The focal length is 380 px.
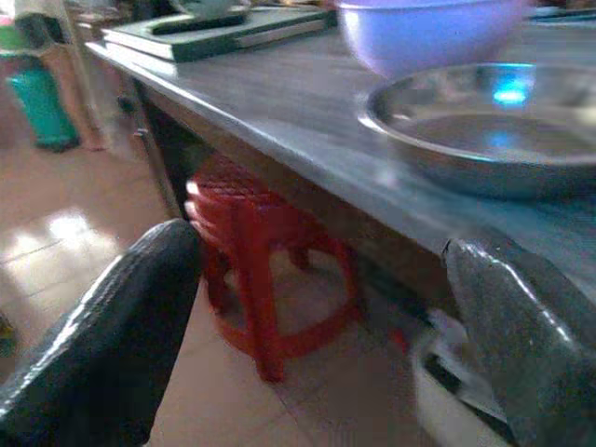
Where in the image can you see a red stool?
[266,270]

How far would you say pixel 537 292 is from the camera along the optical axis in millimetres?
66

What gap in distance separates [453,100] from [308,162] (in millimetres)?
94

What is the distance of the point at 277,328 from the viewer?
2.549 ft

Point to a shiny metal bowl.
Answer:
[485,139]

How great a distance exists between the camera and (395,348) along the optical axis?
88.1cm

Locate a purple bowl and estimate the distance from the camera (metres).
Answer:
(419, 32), 0.244 metres

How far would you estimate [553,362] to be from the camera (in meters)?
0.061

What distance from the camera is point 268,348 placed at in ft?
2.612

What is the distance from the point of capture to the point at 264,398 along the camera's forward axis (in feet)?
2.761

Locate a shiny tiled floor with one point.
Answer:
(85,242)

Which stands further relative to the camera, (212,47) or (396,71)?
(212,47)

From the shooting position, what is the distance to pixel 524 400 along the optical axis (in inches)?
2.67

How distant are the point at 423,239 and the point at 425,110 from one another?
0.099 meters

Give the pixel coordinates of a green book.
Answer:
(213, 32)

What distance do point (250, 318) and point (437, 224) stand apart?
660 millimetres

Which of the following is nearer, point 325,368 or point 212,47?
point 212,47

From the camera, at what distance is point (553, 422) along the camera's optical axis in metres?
0.061

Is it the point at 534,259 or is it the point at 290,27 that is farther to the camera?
the point at 290,27

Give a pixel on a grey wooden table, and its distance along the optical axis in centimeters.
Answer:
(307, 131), 24.7 centimeters

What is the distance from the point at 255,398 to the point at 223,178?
0.501 metres

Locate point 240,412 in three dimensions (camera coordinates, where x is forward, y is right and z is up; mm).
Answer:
(823, -118, -434)

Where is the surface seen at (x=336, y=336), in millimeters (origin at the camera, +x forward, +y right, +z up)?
(841, 95, -272)
